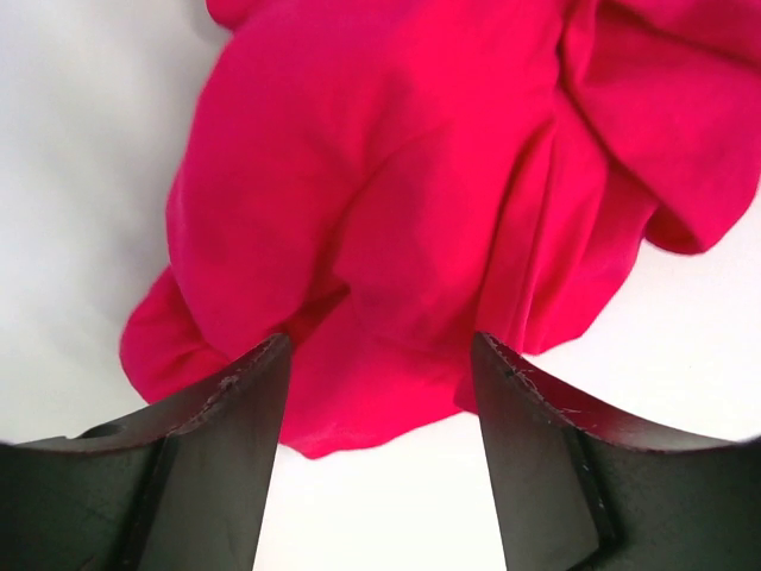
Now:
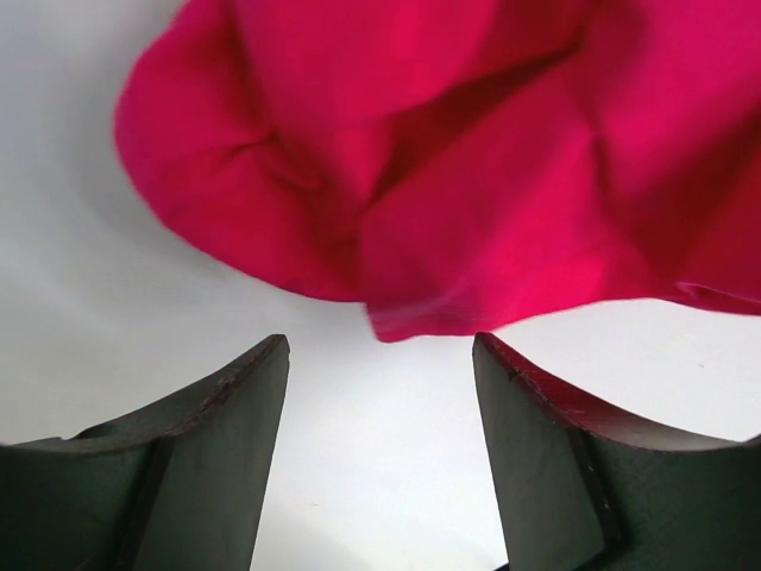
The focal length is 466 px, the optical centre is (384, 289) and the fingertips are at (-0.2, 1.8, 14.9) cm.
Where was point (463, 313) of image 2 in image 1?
[353, 434]
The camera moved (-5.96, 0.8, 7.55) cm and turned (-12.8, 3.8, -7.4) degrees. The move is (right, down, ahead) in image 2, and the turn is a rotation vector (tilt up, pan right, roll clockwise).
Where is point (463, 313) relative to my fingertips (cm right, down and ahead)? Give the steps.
In image 1: (353, 434)
Lens distortion: small
Without the rotation = (353, 434) rotated by (12.8, -3.8, 7.4) degrees = (312, 320)
Parallax in x = 312 − 463 = -151 px
Pixels from centre = 312 − 384 = -72 px
Depth = (focal length × move right − pixels from centre × move ahead) ÷ parallax = (466 × (-5.96) − (-72) × 7.55) ÷ (-151) = (-2777.36 − (-543.6)) ÷ (-151) = -2233.76 ÷ (-151) = 14.8 cm
Right of the camera = (x − centre x) × depth ÷ focal length = (463 − 384) × 14.8 ÷ 466 = 2.5 cm
Down from the camera = (y − centre y) × depth ÷ focal length = (313 − 289) × 14.8 ÷ 466 = 0.8 cm
From the fingertips = (right, down, depth) − fingertips = (2.5, 0.8, 14.8) − (-0.2, 1.8, 14.9) = (2.7, -1.0, -0.1) cm
Between the fingers? maybe
